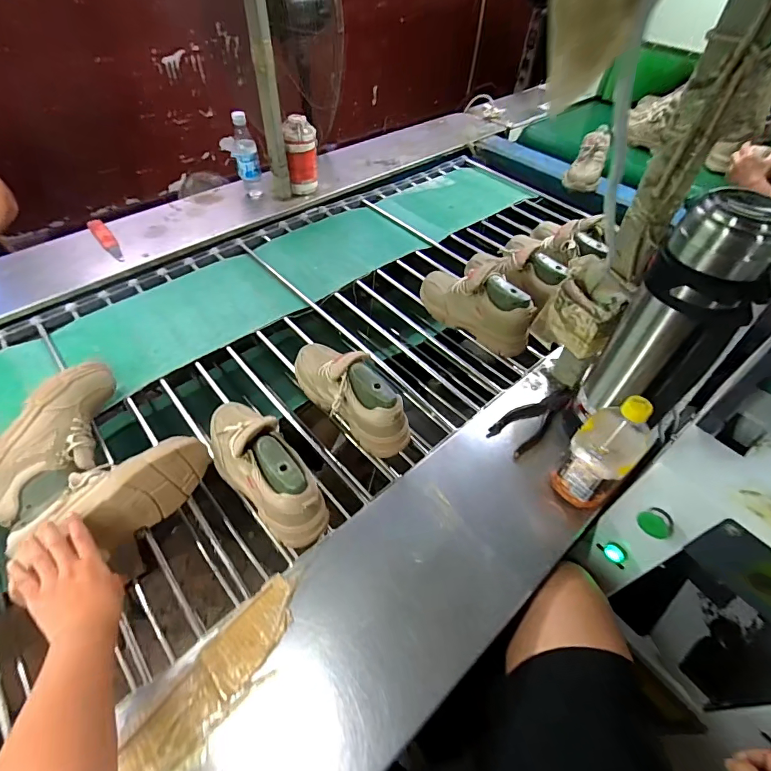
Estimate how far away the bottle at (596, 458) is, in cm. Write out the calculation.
Edge pixels: (647, 400), (562, 499)
Real span across the line of sight ≈ 17.8 cm
Span in the image = √((647 − 562)² + (499 − 400)²) = 130 px
Focal length ≈ 420 px
Depth = focal length × real span ÷ span in the image = 420 × 17.8 ÷ 130 = 57.5 cm
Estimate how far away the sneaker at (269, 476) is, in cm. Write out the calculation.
Edge pixels: (220, 405), (312, 544)
Real span across the line of sight ≈ 24.9 cm
Span in the image = √((312 − 220)² + (544 − 405)²) = 167 px
Depth = focal length × real span ÷ span in the image = 420 × 24.9 ÷ 167 = 62.6 cm
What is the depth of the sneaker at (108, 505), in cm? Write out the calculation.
Edge pixels: (10, 559), (192, 437)
Real span across the line of sight ≈ 32.7 cm
Span in the image = √((192 − 10)² + (559 − 437)²) = 219 px
Depth = focal length × real span ÷ span in the image = 420 × 32.7 ÷ 219 = 62.7 cm
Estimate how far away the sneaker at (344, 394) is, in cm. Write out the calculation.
Edge pixels: (304, 345), (406, 447)
Real span across the line of sight ≈ 24.8 cm
Span in the image = √((406 − 304)² + (447 − 345)²) = 144 px
Depth = focal length × real span ÷ span in the image = 420 × 24.8 ÷ 144 = 72.3 cm
